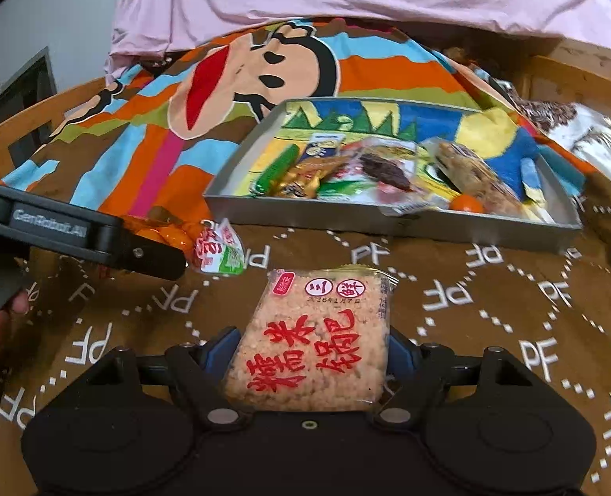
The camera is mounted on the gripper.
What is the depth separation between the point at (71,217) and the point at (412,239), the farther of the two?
147 mm

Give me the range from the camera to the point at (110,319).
151 mm

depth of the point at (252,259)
231 mm

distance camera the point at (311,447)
46 mm

